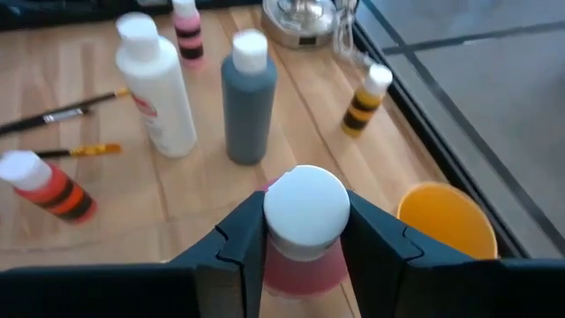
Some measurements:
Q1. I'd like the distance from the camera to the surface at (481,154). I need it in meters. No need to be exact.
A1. Estimated at 1.52 m.

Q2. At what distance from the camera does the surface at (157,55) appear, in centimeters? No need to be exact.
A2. 23 cm.

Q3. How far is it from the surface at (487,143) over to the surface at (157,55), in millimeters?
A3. About 1812 mm apart.

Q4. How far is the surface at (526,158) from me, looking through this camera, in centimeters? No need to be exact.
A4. It's roughly 154 cm from the lens.

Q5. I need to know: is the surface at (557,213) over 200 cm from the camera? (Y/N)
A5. N

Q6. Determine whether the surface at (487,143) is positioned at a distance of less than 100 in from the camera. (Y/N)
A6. Y

